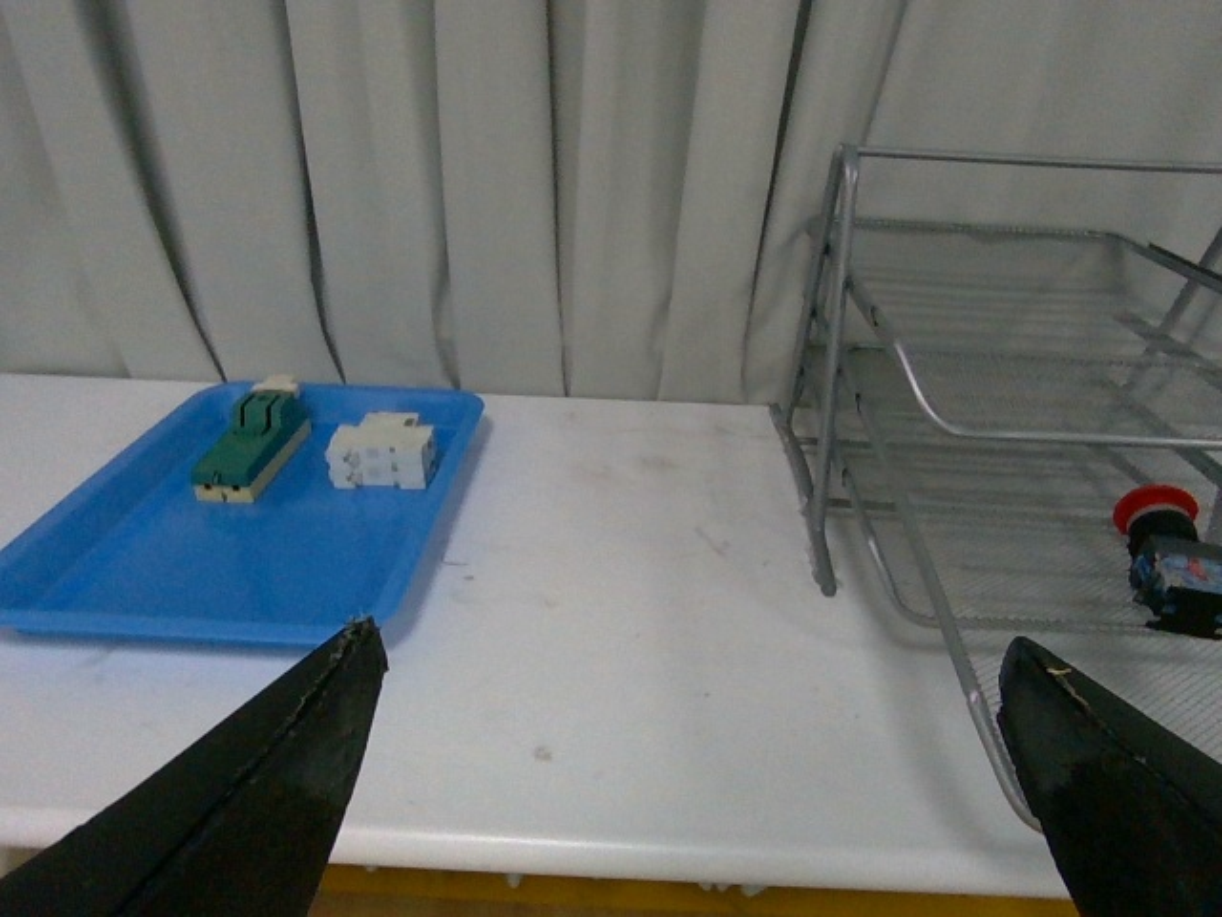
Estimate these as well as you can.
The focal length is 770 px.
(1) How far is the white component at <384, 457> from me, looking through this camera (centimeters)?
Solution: 58.1 centimeters.
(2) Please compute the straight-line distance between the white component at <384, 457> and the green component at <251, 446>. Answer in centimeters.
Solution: 11.1 centimeters.
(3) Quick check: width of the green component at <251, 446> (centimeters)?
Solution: 5.3 centimeters.
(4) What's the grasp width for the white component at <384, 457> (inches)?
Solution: 3.2 inches.
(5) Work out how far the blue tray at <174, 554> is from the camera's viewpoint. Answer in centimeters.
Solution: 53.2 centimeters.
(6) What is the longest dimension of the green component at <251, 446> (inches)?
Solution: 4.4 inches.
